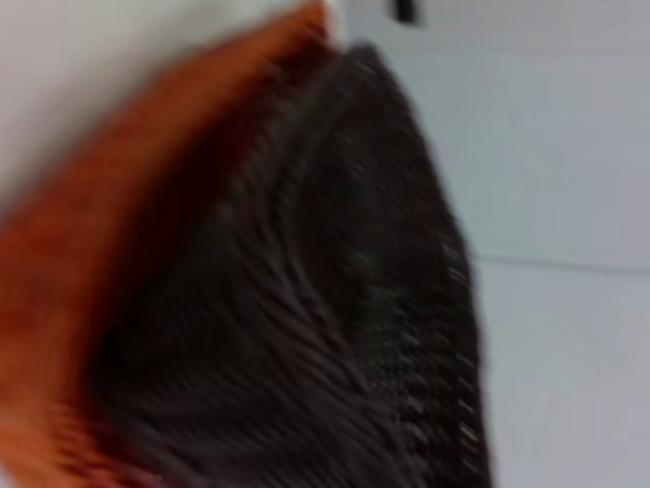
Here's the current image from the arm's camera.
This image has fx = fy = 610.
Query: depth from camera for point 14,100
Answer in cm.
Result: Around 25.5 centimetres.
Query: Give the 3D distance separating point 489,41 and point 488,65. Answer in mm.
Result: Close to 26 millimetres.
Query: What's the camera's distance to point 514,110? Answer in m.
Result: Maybe 0.703 metres.
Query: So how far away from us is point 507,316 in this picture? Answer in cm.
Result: Roughly 79.5 centimetres.
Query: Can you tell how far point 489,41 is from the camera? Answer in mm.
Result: 684 millimetres.
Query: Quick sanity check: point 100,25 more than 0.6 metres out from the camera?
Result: No
